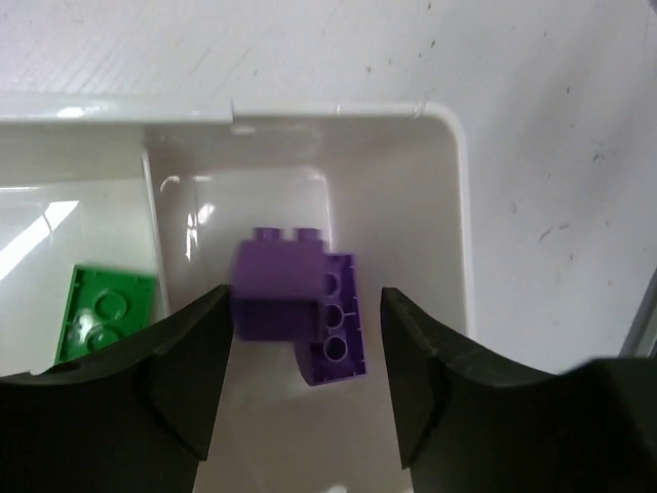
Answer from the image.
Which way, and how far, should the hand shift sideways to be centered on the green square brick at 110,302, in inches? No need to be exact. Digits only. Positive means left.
3
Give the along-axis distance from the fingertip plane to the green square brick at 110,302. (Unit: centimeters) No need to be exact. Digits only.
1
